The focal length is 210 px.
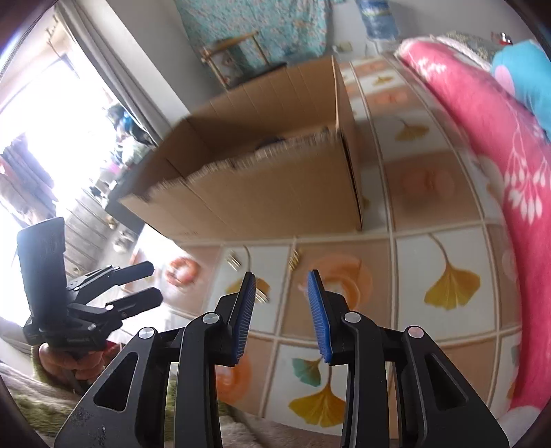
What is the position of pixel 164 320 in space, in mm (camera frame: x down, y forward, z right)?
(124, 229, -155)

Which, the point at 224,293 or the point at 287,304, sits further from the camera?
the point at 224,293

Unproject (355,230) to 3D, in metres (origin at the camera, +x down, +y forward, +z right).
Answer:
(0.003, 0.189, 0.069)

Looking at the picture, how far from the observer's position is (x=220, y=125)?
352 mm

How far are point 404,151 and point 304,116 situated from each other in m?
0.17

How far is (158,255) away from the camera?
1.015 feet

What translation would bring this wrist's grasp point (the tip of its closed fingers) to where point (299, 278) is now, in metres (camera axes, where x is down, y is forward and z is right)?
(0.011, 0.065, 0.015)

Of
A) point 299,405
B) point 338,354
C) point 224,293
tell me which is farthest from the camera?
point 224,293

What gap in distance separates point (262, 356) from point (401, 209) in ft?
0.62

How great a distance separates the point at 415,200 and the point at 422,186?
1.9 cm

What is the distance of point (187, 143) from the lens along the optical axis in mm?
350

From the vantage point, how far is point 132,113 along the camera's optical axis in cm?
118.0

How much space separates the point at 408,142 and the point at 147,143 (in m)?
1.97

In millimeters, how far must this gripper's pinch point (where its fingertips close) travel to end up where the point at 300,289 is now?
63

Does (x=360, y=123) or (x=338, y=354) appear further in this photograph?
(x=360, y=123)

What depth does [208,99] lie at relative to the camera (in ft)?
5.01

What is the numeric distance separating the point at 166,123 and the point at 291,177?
6.030 ft

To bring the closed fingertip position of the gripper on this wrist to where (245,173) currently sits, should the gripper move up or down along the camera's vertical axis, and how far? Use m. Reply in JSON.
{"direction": "up", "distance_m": 0.075}

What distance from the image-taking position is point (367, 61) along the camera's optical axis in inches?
15.61

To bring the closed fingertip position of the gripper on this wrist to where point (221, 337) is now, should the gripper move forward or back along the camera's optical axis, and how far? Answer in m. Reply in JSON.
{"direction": "back", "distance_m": 0.062}

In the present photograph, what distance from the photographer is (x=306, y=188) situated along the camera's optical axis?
15.1 centimetres

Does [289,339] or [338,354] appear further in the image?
[289,339]

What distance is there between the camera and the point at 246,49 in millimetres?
1308

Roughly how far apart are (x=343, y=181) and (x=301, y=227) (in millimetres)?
74

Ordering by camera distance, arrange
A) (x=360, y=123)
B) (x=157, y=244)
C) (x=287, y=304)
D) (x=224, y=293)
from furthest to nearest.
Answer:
1. (x=157, y=244)
2. (x=360, y=123)
3. (x=224, y=293)
4. (x=287, y=304)

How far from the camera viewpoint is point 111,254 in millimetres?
1514

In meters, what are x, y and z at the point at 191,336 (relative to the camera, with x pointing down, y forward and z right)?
(0.039, 0.063, -0.032)
